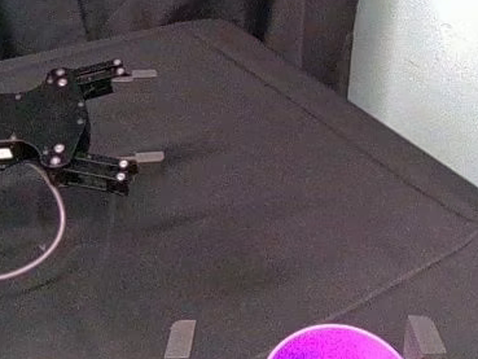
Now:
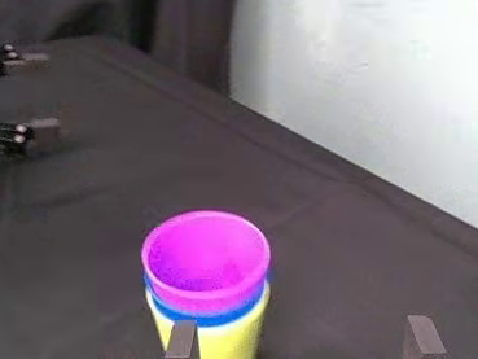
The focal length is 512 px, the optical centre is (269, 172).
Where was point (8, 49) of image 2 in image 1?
[116, 65]
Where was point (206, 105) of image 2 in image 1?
[324, 112]
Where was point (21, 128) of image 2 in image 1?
[123, 164]
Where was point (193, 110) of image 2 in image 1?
[309, 117]
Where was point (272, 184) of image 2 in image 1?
[397, 224]
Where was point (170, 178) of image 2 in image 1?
[280, 205]
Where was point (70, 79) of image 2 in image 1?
[182, 72]
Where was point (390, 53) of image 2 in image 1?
out of view
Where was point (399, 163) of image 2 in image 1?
out of view
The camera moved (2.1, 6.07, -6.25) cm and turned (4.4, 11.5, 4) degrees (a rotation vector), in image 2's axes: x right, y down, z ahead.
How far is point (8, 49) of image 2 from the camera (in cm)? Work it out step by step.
Same point in image 1: (116, 65)
Lens distortion: small
With the camera's turn undone = (116, 65) rotated by (-4.4, -11.5, -4) degrees = (-8, 114)
Shift in y = 114 - 49 = 65 px
Pixels from centre = 114 - 172 = -58 px
Depth = (focal length · move down - pixels from centre · move ahead) / shift = (512 · 6.07 - (-58) · (-6.25)) / 65 = (3107.84 - 362.5) / 65 = 2745.34 / 65 = 42.2 cm
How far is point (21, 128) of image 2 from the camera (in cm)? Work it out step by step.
Same point in image 1: (123, 164)
Lens distortion: small
With the camera's turn undone = (123, 164) rotated by (-4.4, -11.5, -4) degrees = (4, 219)
Shift in y = 219 - 128 = 91 px
Pixels from centre = 219 - 172 = 47 px
Depth = (focal length · move down - pixels from centre · move ahead) / shift = (512 · 6.07 - 47 · (-6.25)) / 91 = (3107.84 - (-293.75)) / 91 = 3401.59 / 91 = 37.4 cm
